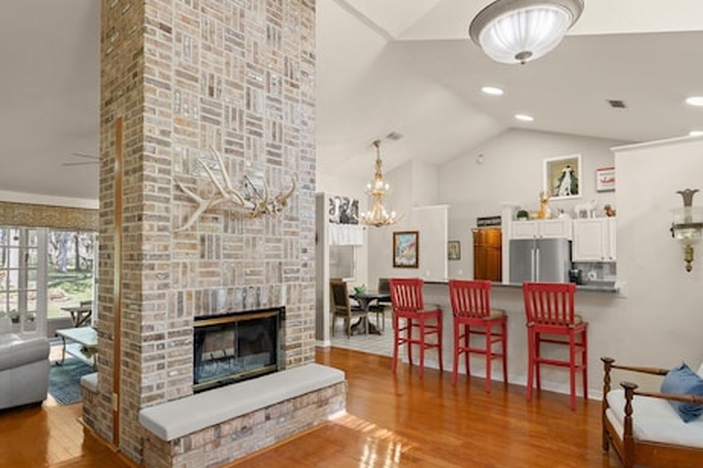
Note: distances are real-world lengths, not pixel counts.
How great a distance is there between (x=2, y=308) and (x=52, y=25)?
4.64 m

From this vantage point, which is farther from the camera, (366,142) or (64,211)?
(366,142)

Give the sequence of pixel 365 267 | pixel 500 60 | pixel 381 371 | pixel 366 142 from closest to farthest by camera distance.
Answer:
pixel 500 60 → pixel 381 371 → pixel 366 142 → pixel 365 267

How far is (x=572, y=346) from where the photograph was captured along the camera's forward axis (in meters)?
3.75

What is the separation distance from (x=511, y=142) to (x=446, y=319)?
5.09 m

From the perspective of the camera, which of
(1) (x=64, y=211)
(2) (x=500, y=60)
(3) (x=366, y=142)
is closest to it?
(2) (x=500, y=60)

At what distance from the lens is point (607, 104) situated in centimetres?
556

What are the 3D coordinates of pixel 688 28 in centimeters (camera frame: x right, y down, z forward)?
(251, -153, 333)

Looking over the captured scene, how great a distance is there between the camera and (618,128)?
21.8 feet

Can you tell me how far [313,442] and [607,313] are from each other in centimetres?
290

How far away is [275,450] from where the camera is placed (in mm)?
2814

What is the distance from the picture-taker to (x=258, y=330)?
3.30m

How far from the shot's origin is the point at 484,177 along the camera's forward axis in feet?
29.5

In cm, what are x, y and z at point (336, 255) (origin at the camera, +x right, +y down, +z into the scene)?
(-34, 49, 916)

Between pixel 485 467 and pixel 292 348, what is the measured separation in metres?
1.65

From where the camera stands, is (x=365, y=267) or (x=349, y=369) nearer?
(x=349, y=369)

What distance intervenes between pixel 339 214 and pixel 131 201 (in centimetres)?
631

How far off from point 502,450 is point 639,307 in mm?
1941

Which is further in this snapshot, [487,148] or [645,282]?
[487,148]

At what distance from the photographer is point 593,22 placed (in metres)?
3.70

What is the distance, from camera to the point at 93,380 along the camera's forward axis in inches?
121

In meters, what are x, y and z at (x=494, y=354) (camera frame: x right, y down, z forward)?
(1.46, 1.24, 4.33)

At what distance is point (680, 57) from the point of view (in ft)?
12.5
